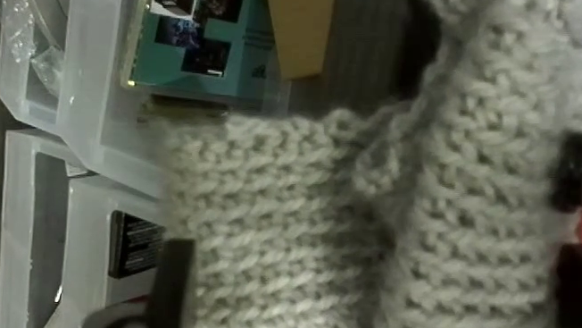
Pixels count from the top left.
closer one (the spot at pixel (509, 98), the spot at pixel (435, 58))	The spot at pixel (509, 98)
closer one (the spot at pixel (212, 154), the spot at pixel (272, 101))	The spot at pixel (212, 154)
closer one (the spot at pixel (76, 294), the spot at pixel (319, 288))	The spot at pixel (319, 288)
